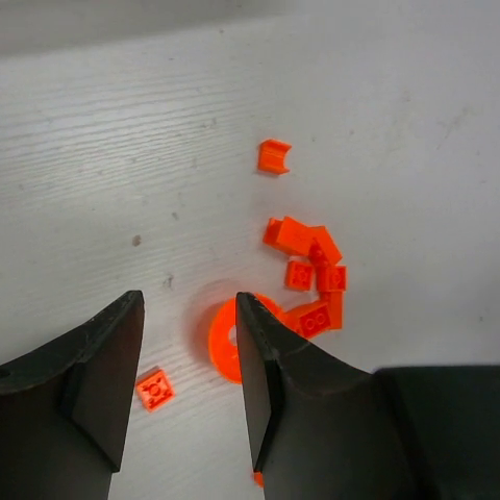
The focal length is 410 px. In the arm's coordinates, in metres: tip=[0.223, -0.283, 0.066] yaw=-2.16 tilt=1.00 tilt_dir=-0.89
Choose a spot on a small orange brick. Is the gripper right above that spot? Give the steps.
Small orange brick: pixel (156, 393)
Going straight down, the gripper lands at: (147, 292)
Offset right in the picture ≈ 0.004 m
Offset up in the picture ≈ -0.051 m
Picture right, in the arm's axes = (cos(yaw), sin(yaw)) = (cos(-2.16), sin(-2.16)) = (-0.556, -0.831)
Picture up, in the arm's axes = (-sin(yaw), cos(yaw)) = (0.831, -0.556)
Move = offset right × picture right + offset up × picture up = 0.004 × (-0.556, -0.831) + (-0.051) × (0.831, -0.556) = (-0.045, 0.025) m
New position = tip + move = (0.223, -0.283) + (-0.045, 0.025) = (0.178, -0.258) m
Length of the move = √((-0.045)² + 0.025²) = 0.051 m
Lined up (within 0.02 m)? 0.051 ≥ 0.02, so no
